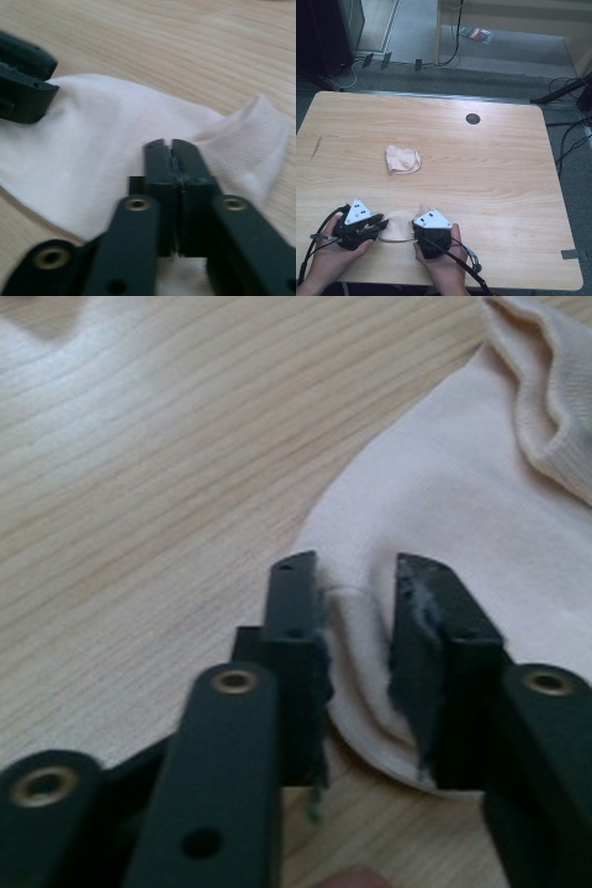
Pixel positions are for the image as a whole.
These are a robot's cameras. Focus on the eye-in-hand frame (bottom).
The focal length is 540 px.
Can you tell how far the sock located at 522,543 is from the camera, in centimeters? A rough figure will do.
It's 11cm away.
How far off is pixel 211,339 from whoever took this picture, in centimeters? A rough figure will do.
It's 16cm away.
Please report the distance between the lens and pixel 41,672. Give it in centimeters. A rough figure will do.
It's roughly 11cm from the lens.
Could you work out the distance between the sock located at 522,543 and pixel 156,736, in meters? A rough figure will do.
Estimated: 0.08m.
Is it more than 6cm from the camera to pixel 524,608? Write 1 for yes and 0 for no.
1
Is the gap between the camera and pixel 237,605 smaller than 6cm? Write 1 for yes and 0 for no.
0
